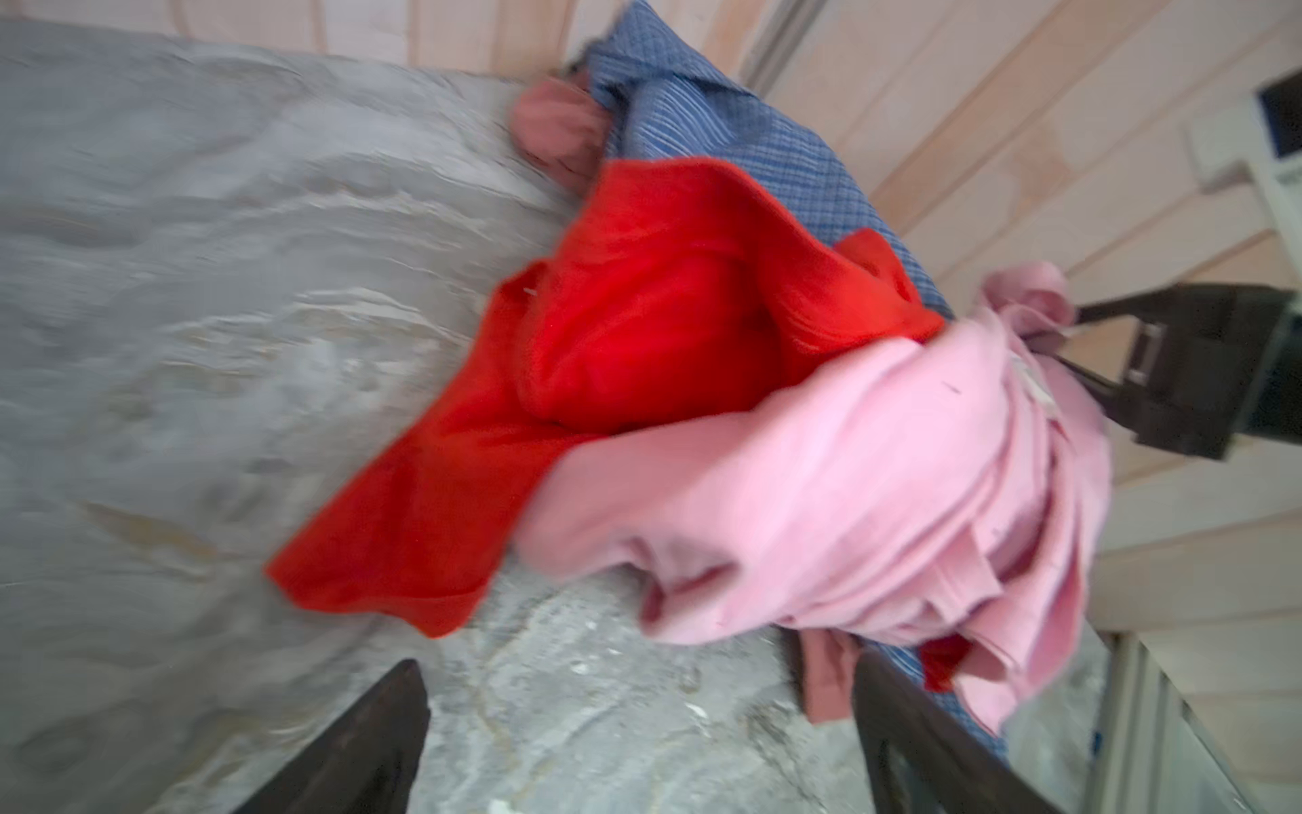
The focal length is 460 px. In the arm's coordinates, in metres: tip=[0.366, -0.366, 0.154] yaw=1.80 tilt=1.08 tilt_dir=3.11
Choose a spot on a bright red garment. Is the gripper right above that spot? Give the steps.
Bright red garment: pixel (689, 303)
Where the gripper would land: (493, 705)
Gap right in the picture ≈ 0.031 m
Gap up in the picture ≈ 0.125 m
Picture right, in the arm's axes = (cos(yaw), sin(yaw)) = (cos(1.80), sin(1.80)) = (-0.227, 0.974)
Picture up, in the arm's axes = (-sin(yaw), cos(yaw)) = (-0.974, -0.227)
Move = gap right * picture right + gap up * picture up = 0.031 * (-0.227, 0.974) + 0.125 * (-0.974, -0.227) = (-0.129, 0.002) m
Goal = tip + move = (0.366, -0.366) + (-0.129, 0.002) = (0.237, -0.364) m
Distance to move = sqrt((-0.129)^2 + 0.002^2) = 0.129 m
Lined up (within 0.02 m)? 0.129 >= 0.02, so no
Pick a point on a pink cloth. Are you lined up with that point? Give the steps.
Pink cloth: pixel (892, 507)
Where the gripper would land: (493, 705)
Gap right in the picture ≈ 0.113 m
Gap up in the picture ≈ 0.057 m
Picture right, in the arm's axes = (cos(yaw), sin(yaw)) = (cos(1.80), sin(1.80)) = (-0.227, 0.974)
Picture up, in the arm's axes = (-sin(yaw), cos(yaw)) = (-0.974, -0.227)
Move = gap right * picture right + gap up * picture up = 0.113 * (-0.227, 0.974) + 0.057 * (-0.974, -0.227) = (-0.081, 0.097) m
Goal = tip + move = (0.366, -0.366) + (-0.081, 0.097) = (0.285, -0.269) m
Distance to move = sqrt((-0.081)^2 + 0.097^2) = 0.126 m
Lined up (within 0.02 m)? 0.126 >= 0.02, so no
